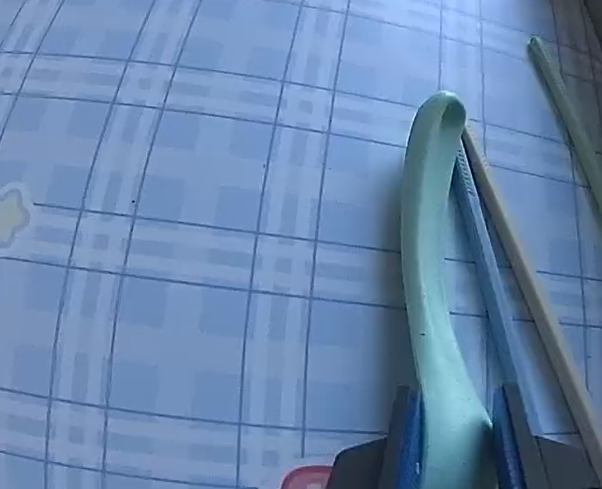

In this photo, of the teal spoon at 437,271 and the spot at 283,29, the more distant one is the spot at 283,29.
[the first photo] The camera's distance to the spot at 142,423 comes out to 0.127 meters.
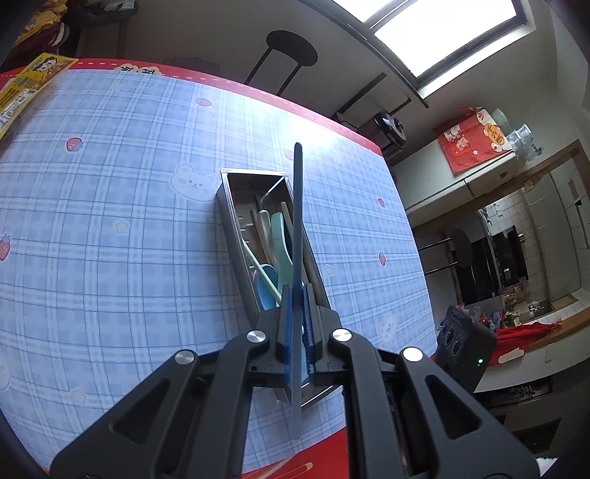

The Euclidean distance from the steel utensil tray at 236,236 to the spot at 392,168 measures 1.913 meters.
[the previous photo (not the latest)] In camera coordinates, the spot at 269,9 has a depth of 0.173 meters.
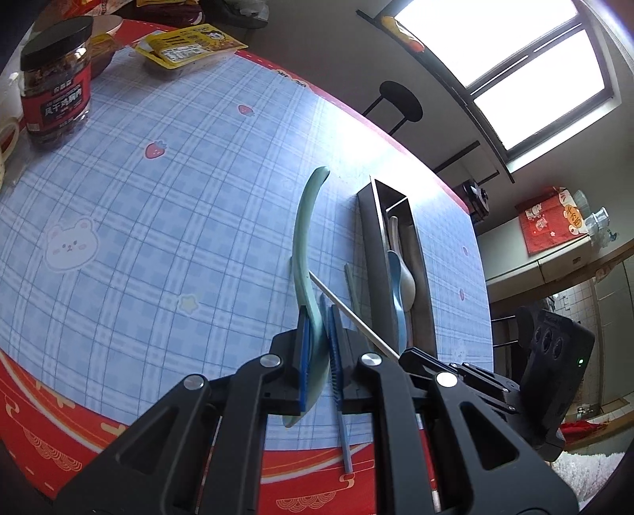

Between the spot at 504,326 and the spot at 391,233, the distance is 3.244 meters.
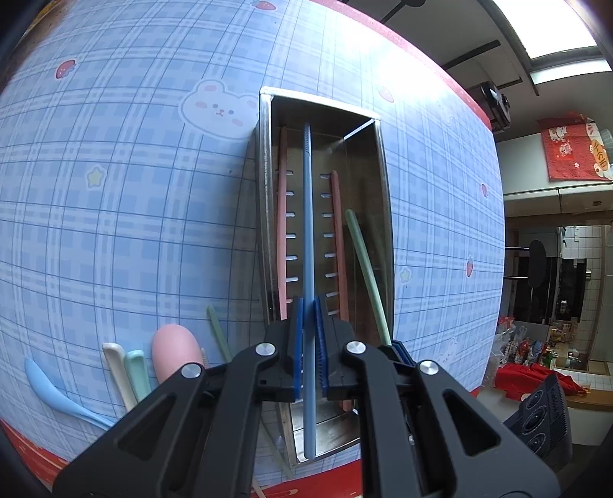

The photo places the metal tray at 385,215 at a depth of 0.162 meters.
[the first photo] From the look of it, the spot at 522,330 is 0.146 meters from the camera.
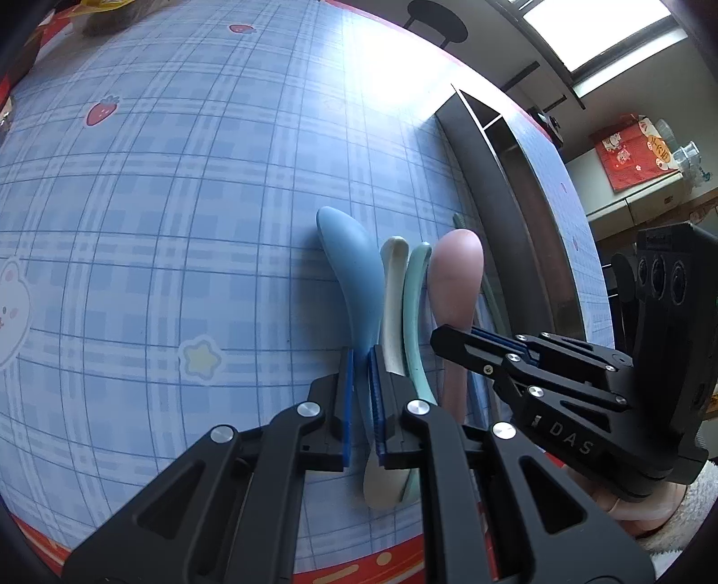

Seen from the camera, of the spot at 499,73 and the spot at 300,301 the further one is the spot at 499,73.
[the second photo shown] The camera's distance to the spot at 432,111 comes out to 1.348 meters.
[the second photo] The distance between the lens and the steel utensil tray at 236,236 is 0.229 meters.
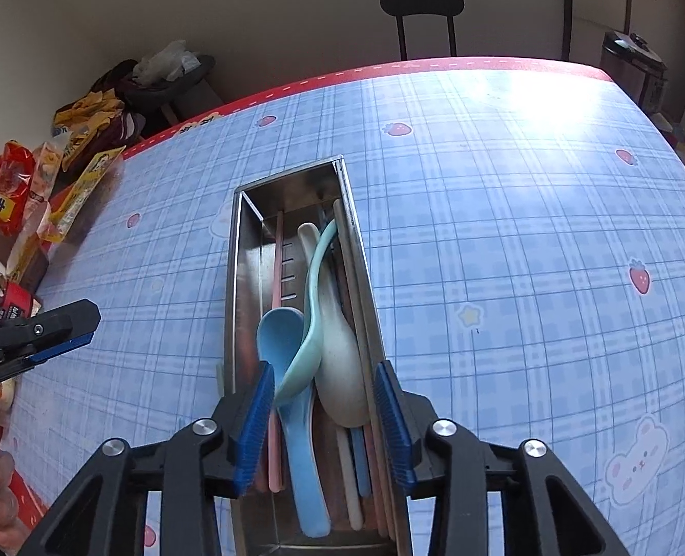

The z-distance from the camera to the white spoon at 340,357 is 0.179 meters.
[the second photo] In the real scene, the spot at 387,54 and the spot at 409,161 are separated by 0.946 meters, point to point.
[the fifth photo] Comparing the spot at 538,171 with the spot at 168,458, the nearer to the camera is the spot at 168,458.
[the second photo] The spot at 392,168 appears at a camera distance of 1.796 meters.
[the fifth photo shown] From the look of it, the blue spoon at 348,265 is 0.117 meters from the camera.
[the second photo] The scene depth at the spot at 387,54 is 0.995 meters.
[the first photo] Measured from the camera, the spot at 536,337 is 0.146 meters away.
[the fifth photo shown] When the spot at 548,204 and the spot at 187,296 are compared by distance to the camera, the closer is the spot at 187,296.
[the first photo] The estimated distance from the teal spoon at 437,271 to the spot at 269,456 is 0.064 meters.
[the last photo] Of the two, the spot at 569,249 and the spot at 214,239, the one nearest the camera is the spot at 569,249.
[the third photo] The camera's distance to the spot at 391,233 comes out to 0.369 meters.
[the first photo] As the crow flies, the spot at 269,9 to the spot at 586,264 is 0.137 meters.
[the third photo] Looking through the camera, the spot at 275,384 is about 0.071 meters away.
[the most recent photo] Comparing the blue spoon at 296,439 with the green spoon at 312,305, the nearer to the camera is the blue spoon.
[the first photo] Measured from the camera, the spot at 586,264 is 0.157 meters away.
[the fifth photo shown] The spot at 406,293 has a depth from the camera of 0.152 meters.
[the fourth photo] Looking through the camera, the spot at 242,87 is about 0.155 meters away.
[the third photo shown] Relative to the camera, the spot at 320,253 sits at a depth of 0.293 meters.
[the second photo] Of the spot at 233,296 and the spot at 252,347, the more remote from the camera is the spot at 233,296.
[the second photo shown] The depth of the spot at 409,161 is 1.696 meters.
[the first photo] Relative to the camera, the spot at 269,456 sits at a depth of 0.128 meters.
